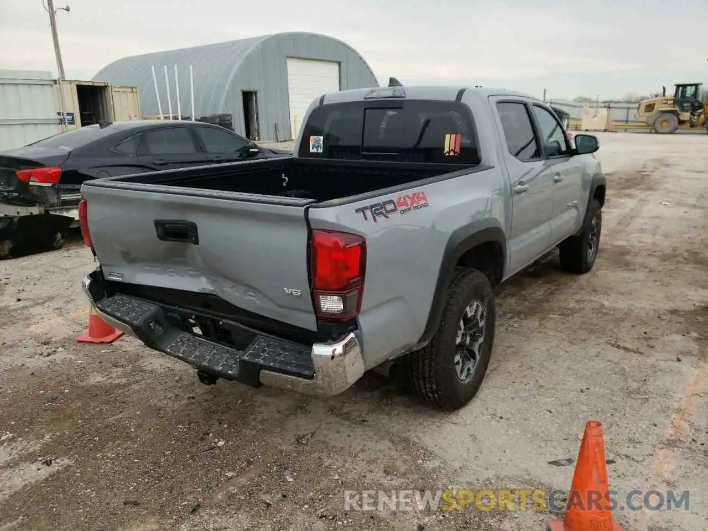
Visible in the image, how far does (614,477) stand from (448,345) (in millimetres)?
1043

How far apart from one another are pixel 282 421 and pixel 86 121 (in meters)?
17.6

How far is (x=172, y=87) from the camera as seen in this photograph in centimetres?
2598

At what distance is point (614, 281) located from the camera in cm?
593

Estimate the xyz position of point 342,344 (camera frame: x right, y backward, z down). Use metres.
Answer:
(-0.05, -2.41, 0.34)

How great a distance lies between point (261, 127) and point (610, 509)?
78.1 ft

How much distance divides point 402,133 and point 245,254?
1996 mm

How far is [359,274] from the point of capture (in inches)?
95.6

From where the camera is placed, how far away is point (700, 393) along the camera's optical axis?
11.7 ft

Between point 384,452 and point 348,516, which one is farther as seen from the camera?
point 384,452

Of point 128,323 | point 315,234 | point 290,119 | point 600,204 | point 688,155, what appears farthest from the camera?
point 290,119

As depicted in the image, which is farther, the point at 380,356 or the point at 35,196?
the point at 35,196

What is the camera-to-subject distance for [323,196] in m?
4.55

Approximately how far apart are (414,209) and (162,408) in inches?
81.9

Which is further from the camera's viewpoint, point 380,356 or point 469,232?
point 469,232

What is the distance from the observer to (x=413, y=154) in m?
4.06

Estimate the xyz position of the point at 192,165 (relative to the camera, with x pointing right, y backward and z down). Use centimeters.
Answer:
(-232, -798, -144)

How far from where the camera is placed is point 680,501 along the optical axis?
262 cm

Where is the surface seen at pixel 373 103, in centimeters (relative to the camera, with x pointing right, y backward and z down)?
(14, -422, -123)

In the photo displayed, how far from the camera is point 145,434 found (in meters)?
3.27

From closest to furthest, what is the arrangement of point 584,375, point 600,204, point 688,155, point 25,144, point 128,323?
point 128,323 → point 584,375 → point 600,204 → point 25,144 → point 688,155

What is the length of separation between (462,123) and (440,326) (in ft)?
5.03

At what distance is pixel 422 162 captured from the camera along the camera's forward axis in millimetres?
4027
